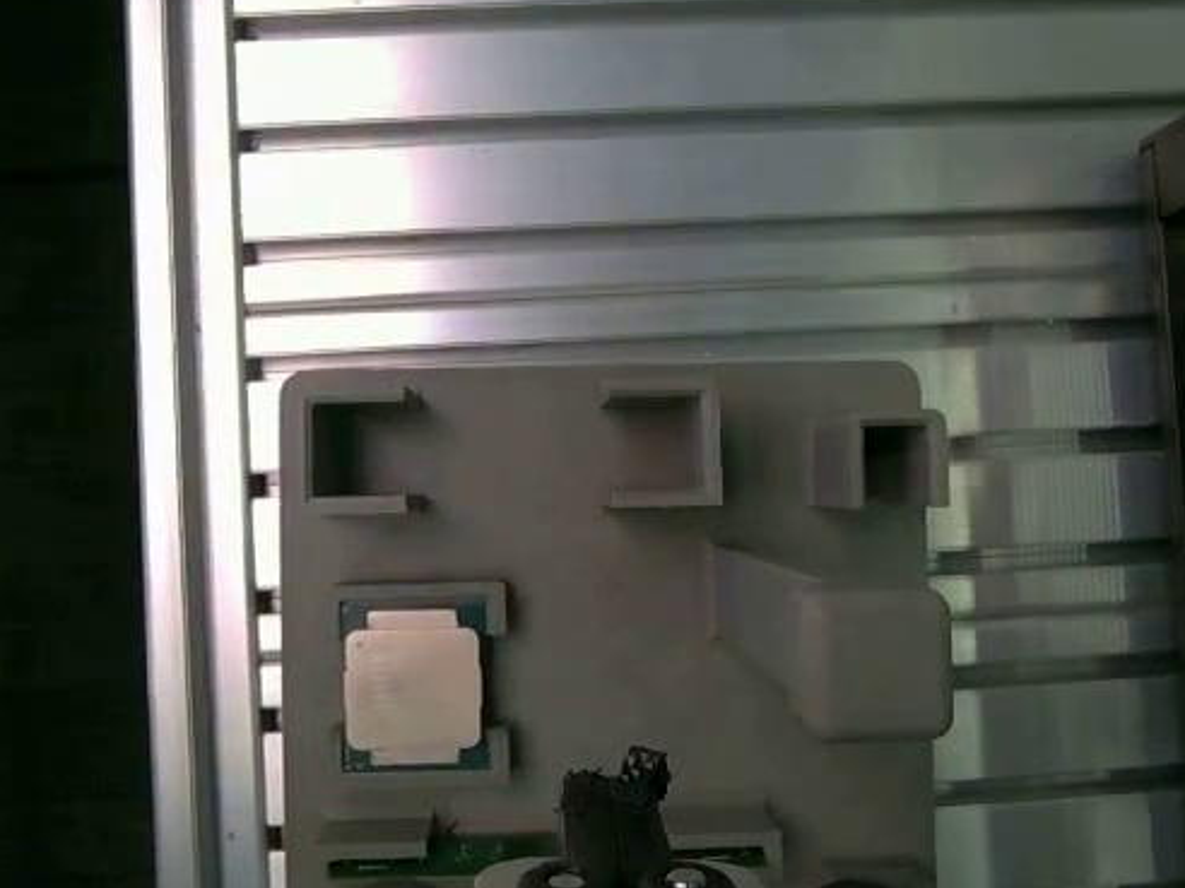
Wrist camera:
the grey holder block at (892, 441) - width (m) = 0.05
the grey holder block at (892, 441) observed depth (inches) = 12
